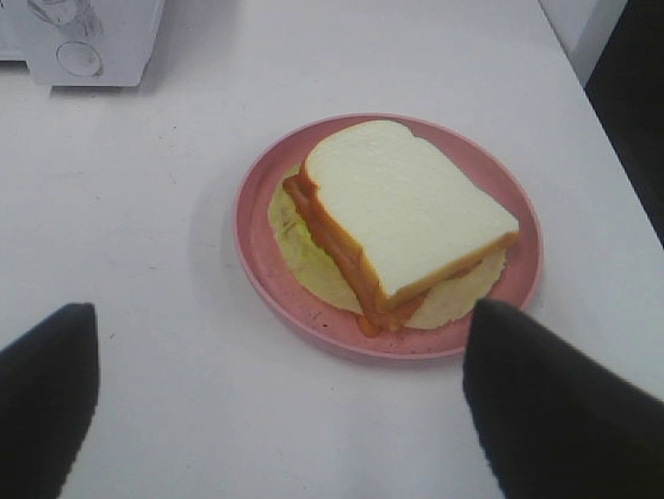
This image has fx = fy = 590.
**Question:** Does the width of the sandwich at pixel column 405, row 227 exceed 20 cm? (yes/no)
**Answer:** no

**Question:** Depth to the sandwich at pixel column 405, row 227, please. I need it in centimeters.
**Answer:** 38 cm

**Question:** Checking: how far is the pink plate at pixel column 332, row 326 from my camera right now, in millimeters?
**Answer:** 382 mm

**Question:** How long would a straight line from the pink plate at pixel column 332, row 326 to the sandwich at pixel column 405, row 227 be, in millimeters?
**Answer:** 79 mm

